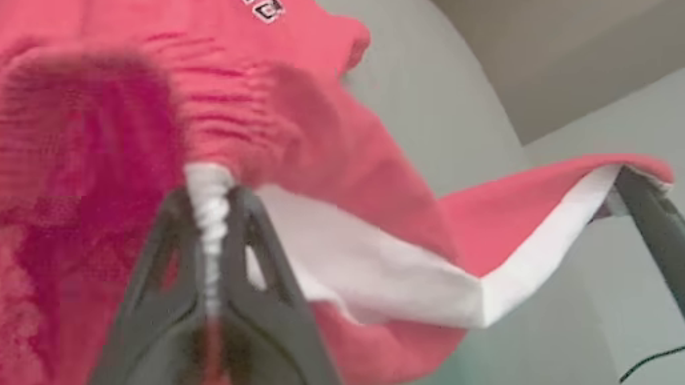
The picture puts point (493, 113) at a depth of 26.2 inches.
The camera's distance to point (29, 17) comes out to 6.5 inches.
Along the camera's viewing axis, point (611, 47) is 33.3 inches out.
From where the picture was taken, point (239, 85) is about 4.2 inches away.
In the real scene, point (491, 137) and point (493, 113) are separated by 2.7 inches, point to point.
Of point (491, 137) and point (35, 120), the one in front from the camera's view is point (35, 120).
Point (451, 63) lies at roughly 24.3 inches from the camera.
